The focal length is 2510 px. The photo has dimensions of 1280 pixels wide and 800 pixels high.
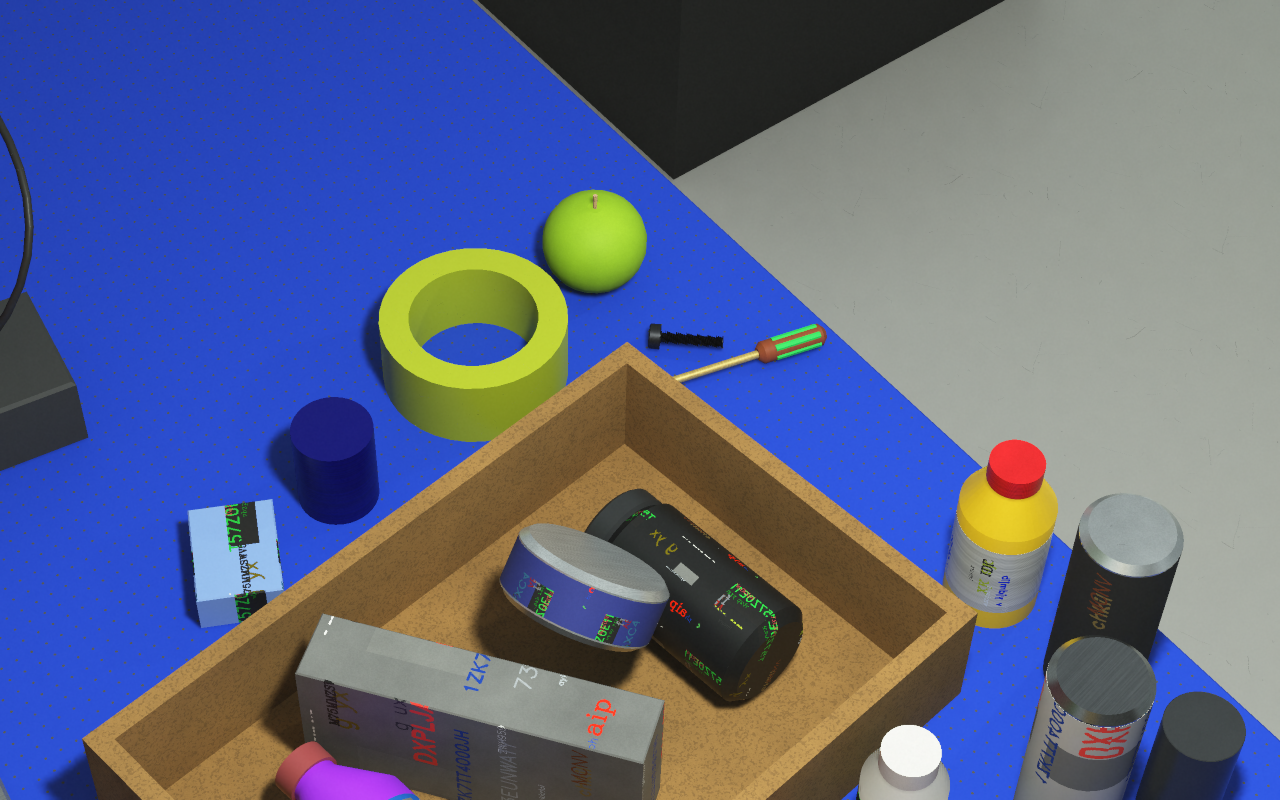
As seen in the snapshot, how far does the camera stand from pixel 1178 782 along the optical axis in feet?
4.166

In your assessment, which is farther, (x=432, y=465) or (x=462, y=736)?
(x=432, y=465)

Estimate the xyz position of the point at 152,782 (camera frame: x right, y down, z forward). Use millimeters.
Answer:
(-239, 187, 1232)

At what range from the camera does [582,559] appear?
128.9 cm

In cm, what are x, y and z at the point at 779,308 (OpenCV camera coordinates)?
(8.6, -5.6, 154.4)

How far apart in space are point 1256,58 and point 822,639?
1712mm

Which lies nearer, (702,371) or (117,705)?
(117,705)

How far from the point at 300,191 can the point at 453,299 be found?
15.5 centimetres

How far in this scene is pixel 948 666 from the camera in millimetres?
1324

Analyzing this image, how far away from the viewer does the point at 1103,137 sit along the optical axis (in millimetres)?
2804

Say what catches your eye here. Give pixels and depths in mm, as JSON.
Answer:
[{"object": "screwdriver", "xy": [768, 350], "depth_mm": 1504}]

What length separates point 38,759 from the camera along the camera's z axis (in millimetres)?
1326

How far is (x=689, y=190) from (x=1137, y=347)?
51.0 cm

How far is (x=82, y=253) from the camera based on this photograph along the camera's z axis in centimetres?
156.0

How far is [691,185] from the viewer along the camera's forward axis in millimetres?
2741

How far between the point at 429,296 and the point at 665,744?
1.058ft

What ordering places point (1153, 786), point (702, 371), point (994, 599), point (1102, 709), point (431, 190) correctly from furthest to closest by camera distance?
point (431, 190)
point (702, 371)
point (994, 599)
point (1153, 786)
point (1102, 709)

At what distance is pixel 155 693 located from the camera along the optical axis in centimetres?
126.5
